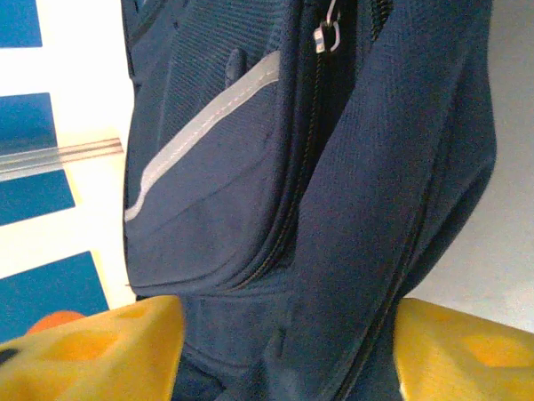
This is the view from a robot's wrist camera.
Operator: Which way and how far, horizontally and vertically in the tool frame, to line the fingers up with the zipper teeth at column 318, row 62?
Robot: 0.9 cm to the right and 5.8 cm up
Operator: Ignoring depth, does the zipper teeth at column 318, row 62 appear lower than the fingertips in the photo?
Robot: no
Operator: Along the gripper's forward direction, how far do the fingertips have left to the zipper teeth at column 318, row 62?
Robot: about 4.4 cm
